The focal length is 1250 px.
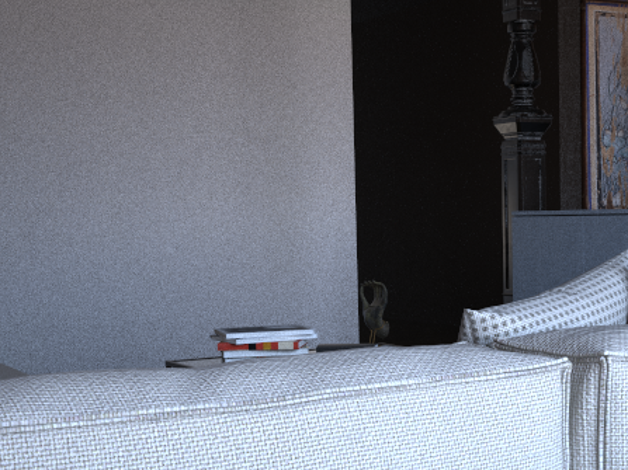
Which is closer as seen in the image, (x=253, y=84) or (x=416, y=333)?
(x=253, y=84)

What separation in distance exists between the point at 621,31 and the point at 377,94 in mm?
2504

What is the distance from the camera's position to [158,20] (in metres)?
6.81

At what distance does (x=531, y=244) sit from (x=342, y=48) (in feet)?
8.33

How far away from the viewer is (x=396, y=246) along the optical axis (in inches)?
391

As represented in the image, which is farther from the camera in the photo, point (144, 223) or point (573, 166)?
point (573, 166)

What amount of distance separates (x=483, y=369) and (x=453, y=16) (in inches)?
306

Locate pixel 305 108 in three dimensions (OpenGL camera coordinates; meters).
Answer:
(-0.04, 0.72, -7.20)

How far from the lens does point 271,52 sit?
280 inches

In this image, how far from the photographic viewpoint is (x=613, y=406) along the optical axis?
1629 millimetres

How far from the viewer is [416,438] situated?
4.87 feet

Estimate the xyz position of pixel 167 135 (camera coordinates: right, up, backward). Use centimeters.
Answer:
(-78, 53, -684)

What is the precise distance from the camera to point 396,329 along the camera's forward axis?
9.09 metres

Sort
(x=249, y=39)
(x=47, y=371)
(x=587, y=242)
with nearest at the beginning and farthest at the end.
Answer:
(x=587, y=242) → (x=47, y=371) → (x=249, y=39)

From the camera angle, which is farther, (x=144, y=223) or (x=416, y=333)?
(x=416, y=333)

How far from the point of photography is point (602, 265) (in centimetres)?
217

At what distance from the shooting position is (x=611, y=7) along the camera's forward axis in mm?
8123

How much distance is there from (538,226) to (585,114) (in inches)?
124

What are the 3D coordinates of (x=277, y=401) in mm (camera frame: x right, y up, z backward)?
(-42, -192, -1428)

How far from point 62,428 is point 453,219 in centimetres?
797

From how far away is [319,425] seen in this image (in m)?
1.43

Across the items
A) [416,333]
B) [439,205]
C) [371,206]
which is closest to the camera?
[416,333]

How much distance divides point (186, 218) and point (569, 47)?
2.84m
